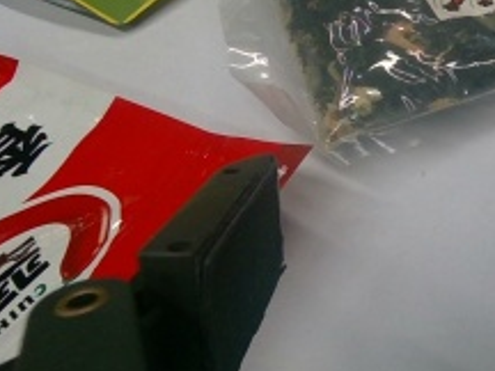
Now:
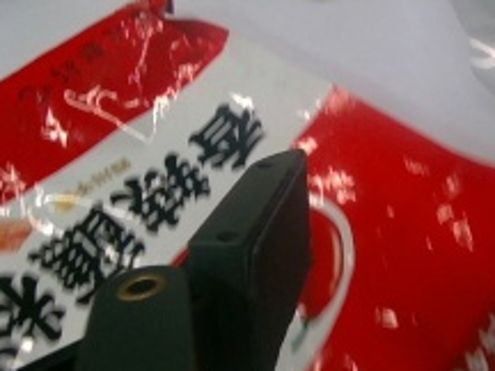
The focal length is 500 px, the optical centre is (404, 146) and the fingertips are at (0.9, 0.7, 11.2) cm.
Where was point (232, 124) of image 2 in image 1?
[17, 139]
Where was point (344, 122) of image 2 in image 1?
[123, 125]
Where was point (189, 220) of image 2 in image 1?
out of view
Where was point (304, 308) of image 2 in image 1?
[66, 273]
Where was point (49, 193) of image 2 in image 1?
out of view
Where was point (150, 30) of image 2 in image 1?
out of view
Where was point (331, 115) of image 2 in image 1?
[111, 121]
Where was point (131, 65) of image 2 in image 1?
out of view
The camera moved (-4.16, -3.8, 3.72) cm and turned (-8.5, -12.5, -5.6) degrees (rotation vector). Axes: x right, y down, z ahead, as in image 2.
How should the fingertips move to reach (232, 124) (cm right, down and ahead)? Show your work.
Same point in image 1: (17, 139)
Lens distortion: small
Without the rotation = (17, 139) rotated by (8.5, 12.5, 5.6) degrees = (169, 41)
Disparity in y = 41 − 124 = -83 px
Pixels from centre = 41 − 146 = -105 px
Depth = (focal length × move down − pixels from centre × move ahead) / disparity = (500 × (-3.8) − (-105) × 3.72) / (-83) = (-1900 − (-390.6)) / (-83) = -1509.4 / (-83) = 18.2 cm
Right of the camera = (x − centre x) × depth / focal length = (232 − 404) × 18.2 / 500 = -6.3 cm
Down from the camera = (y − centre y) × depth / focal length = (124 − 146) × 18.2 / 500 = -0.8 cm
Offset = (right, down, depth) − fingertips = (-6.3, -0.8, 18.2) − (0.9, 0.7, 11.2) = (-7.2, -1.5, 7.0) cm
Would closing now pinch that exact spot? no
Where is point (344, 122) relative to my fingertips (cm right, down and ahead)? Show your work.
Same point in image 1: (123, 125)
Lens distortion: small
Without the rotation = (123, 125) rotated by (8.5, 12.5, 5.6) degrees = (255, 34)
Disparity in x = 255 − 344 = -89 px
Pixels from centre = 255 − 404 = -149 px
Depth = (focal length × move right − pixels from centre × move ahead) / disparity = (500 × (-4.16) − (-149) × 3.72) / (-89) = (-2080 − (-554.28)) / (-89) = -1525.72 / (-89) = 17.1 cm
Right of the camera = (x − centre x) × depth / focal length = (344 − 404) × 17.1 / 500 = -2.1 cm
Down from the camera = (y − centre y) × depth / focal length = (122 − 146) × 17.1 / 500 = -0.8 cm
Offset = (right, down, depth) − fingertips = (-2.1, -0.8, 17.1) − (0.9, 0.7, 11.2) = (-3.0, -1.5, 5.9) cm
Would closing now pinch that exact spot? no
